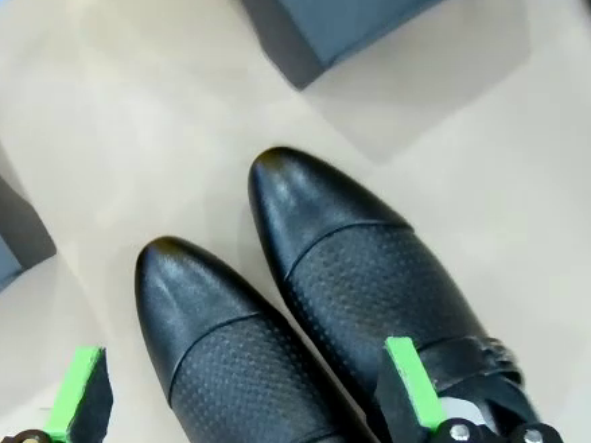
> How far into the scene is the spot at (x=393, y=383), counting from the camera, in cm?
12.3
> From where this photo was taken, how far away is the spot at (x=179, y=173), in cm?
30.0
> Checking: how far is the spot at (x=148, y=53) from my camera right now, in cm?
31.2
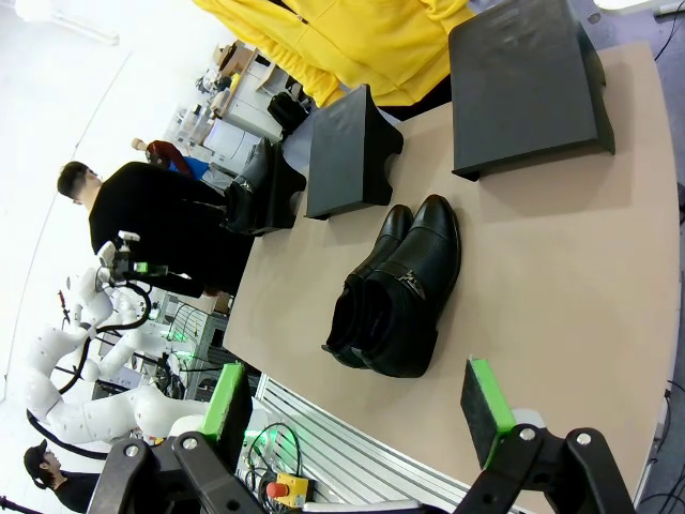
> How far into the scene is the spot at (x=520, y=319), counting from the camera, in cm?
41.8
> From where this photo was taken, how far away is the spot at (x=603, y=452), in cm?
7.7
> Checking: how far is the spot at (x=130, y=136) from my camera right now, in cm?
427.2
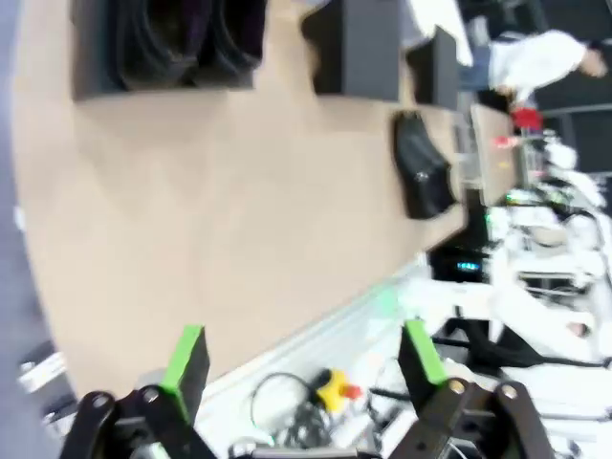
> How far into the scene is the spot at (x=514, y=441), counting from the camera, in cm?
7.1
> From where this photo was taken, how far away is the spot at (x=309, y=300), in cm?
56.7
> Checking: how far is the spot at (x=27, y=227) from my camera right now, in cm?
27.2
